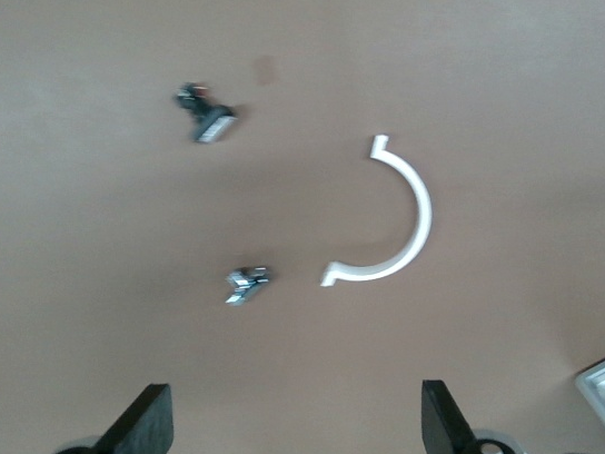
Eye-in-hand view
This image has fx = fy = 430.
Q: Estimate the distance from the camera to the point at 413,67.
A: Around 0.467 meters.
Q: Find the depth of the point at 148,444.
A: Around 0.135 meters.
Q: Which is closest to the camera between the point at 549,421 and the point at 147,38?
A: The point at 147,38.
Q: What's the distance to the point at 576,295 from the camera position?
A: Around 0.520 meters.
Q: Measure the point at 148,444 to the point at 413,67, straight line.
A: Around 0.445 meters.
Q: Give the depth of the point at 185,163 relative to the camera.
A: Around 0.528 meters.
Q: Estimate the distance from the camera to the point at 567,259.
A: Around 0.508 meters.
